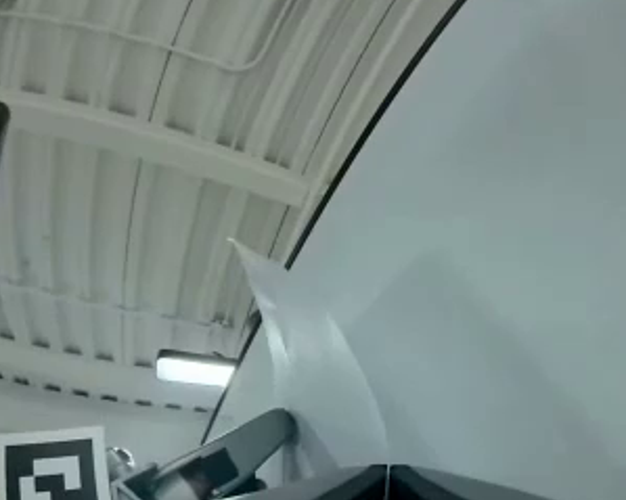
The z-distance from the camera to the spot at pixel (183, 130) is 1.39 m.
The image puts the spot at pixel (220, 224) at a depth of 1.60 m.
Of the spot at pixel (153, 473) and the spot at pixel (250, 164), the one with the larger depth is the spot at pixel (250, 164).
